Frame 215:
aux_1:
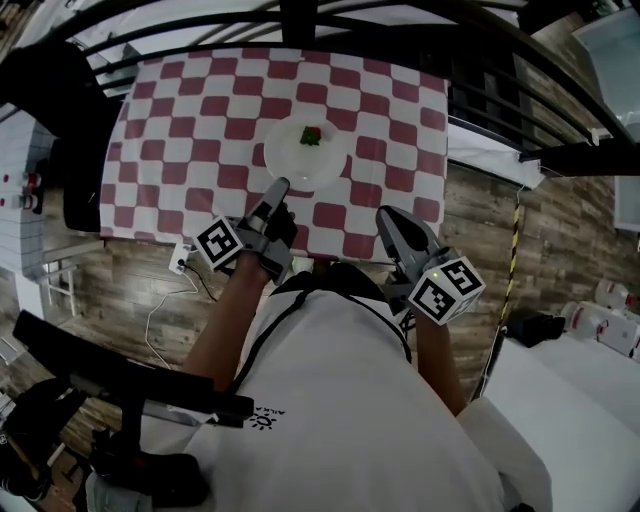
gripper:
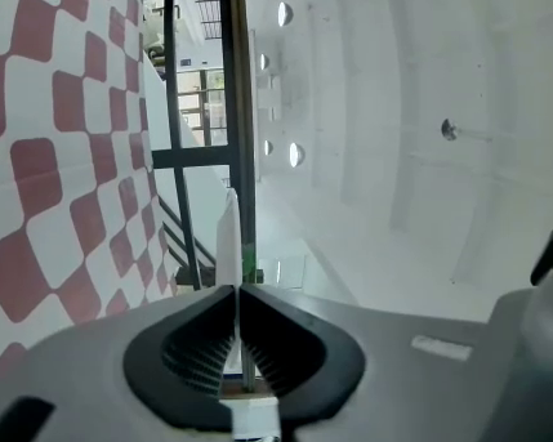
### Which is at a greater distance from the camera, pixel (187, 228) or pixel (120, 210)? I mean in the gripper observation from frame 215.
pixel (187, 228)

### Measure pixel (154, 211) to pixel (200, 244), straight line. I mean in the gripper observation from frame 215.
roughly 211.3 cm

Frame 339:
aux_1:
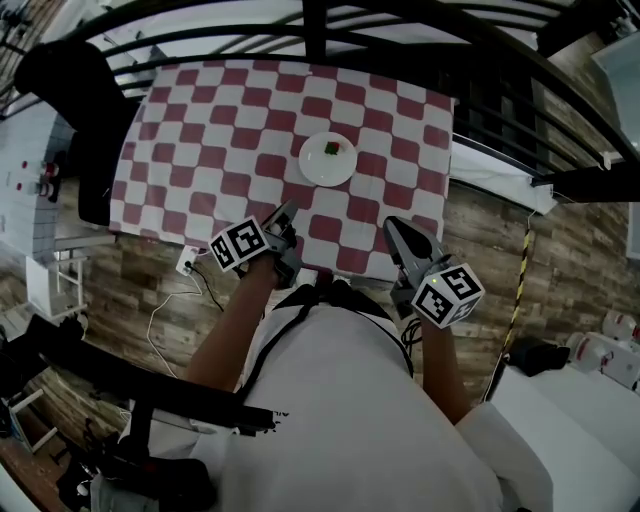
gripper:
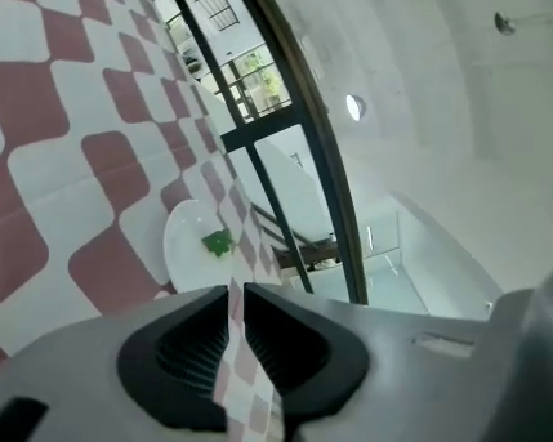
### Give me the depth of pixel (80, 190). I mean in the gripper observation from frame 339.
roughly 11.2 cm

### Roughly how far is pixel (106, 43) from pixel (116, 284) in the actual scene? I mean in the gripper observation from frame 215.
roughly 47.8 cm

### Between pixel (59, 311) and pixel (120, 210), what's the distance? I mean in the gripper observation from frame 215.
roughly 22.3 cm

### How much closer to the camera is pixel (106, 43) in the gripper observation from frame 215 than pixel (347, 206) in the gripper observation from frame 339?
50.3 cm

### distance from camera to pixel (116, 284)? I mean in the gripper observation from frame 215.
roughly 28.6 cm

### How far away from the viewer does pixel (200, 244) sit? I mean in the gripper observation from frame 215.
roughly 245.8 cm

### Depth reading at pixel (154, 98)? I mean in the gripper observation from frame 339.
roughly 23.4 cm

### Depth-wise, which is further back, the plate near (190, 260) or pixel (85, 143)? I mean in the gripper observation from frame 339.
the plate near (190, 260)

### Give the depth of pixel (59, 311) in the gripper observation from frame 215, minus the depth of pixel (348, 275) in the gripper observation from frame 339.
-71.7 cm

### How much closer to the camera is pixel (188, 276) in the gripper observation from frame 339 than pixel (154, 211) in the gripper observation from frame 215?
24.6 cm

